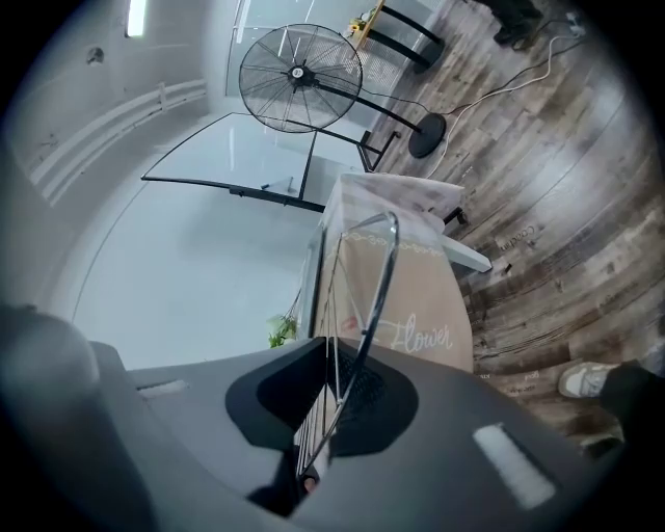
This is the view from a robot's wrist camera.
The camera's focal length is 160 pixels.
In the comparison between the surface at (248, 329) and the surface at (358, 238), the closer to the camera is the surface at (358, 238).
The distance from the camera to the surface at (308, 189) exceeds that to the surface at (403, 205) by 82.9 cm.
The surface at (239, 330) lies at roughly 60.5 cm from the camera.
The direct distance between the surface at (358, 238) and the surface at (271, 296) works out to 62.1 cm.
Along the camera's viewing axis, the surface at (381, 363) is 6.7 cm out.
